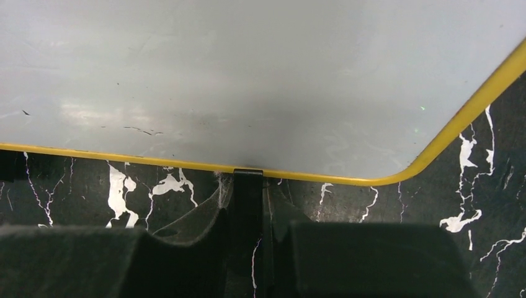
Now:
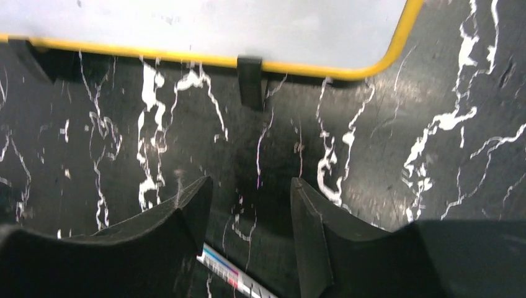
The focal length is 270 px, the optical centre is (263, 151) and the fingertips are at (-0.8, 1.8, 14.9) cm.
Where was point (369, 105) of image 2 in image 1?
[374, 208]
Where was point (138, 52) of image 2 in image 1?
[104, 156]
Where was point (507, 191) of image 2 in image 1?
[519, 294]
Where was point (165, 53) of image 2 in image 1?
[140, 157]
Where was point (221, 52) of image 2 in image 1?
[213, 161]
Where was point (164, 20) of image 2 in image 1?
[140, 132]
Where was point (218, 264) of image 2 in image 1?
out of view
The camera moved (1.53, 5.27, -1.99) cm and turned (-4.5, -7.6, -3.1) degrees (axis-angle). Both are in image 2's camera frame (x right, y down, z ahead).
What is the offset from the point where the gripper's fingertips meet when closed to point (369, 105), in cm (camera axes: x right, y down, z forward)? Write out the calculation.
Match in image 1: (374, 208)
Lens distortion: small
Corrected for the turn = (374, 208) rotated by (4.5, 7.6, 3.1) degrees = (414, 196)
Disparity in y = 196 - 105 = 91 px
Pixels from centre = 196 - 151 = 45 px
Depth = (focal length * move down - pixels from centre * move ahead) / disparity = (270 * 5.27 - 45 * (-1.99)) / 91 = (1422.9 - (-89.55)) / 91 = 1512.45 / 91 = 16.6 cm
Right of the camera = (x - centre x) * depth / focal length = (369 - 263) * 16.6 / 270 = 6.5 cm
Down from the camera = (y - centre y) * depth / focal length = (105 - 151) * 16.6 / 270 = -2.8 cm
From the fingertips = (right, down, depth) - fingertips = (6.5, -2.8, 16.6) - (-0.8, 1.8, 14.9) = (7.3, -4.6, 1.7) cm
Is that point where the fingertips would close? no
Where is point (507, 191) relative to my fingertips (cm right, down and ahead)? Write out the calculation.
Match in image 1: (519, 294)
Lens distortion: small
Corrected for the turn = (519, 294) rotated by (4.5, 7.6, 3.1) degrees = (574, 302)
Disparity in y = 302 - 191 = 111 px
Pixels from centre = 302 - 151 = 151 px
Depth = (focal length * move down - pixels from centre * move ahead) / disparity = (270 * 5.27 - 151 * (-1.99)) / 111 = (1422.9 - (-300.49)) / 111 = 1723.39 / 111 = 15.5 cm
Right of the camera ~ 14.2 cm
Down from the camera ~ 2.3 cm
From the fingertips = (right, down, depth) - fingertips = (14.2, 2.3, 15.5) - (-0.8, 1.8, 14.9) = (15.0, 0.5, 0.6) cm
Is that point where the fingertips would close? no
